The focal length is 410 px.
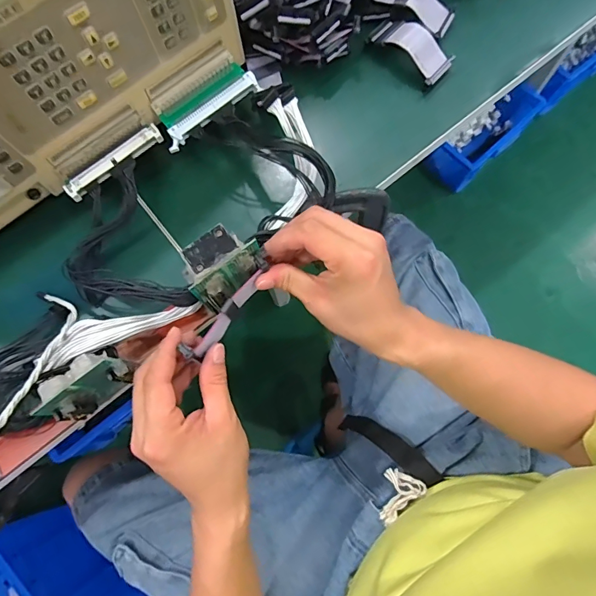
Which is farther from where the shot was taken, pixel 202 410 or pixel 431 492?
pixel 431 492

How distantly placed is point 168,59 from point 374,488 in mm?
485

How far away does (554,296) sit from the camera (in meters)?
1.119

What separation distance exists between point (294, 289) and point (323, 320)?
35mm

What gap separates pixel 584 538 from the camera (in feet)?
0.797

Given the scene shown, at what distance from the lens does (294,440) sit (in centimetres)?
103.1

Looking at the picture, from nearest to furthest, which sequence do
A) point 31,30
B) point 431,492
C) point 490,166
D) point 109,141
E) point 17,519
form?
point 31,30, point 109,141, point 431,492, point 17,519, point 490,166

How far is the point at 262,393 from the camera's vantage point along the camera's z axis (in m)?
1.107

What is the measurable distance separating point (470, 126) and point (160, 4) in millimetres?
1079

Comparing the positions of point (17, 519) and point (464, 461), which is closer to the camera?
point (464, 461)

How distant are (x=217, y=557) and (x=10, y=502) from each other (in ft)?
0.787

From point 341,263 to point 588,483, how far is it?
21.8cm

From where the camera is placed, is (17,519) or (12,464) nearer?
(12,464)

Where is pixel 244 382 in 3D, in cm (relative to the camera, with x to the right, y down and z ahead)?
(-14.5, 23.0, 112.4)

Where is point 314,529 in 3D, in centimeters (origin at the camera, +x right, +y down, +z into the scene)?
(1.8, 25.9, 46.0)

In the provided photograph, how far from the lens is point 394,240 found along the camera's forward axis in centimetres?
59.4

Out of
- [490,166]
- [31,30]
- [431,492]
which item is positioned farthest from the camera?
[490,166]

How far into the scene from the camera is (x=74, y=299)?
1.265ft

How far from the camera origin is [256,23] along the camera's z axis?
43.7 centimetres

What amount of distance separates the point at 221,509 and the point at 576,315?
3.735 feet

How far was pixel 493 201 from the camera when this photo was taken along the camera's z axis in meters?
1.161

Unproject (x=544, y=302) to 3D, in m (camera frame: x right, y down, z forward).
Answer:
(0.676, 0.011, 1.132)

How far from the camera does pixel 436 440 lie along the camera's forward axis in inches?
18.12
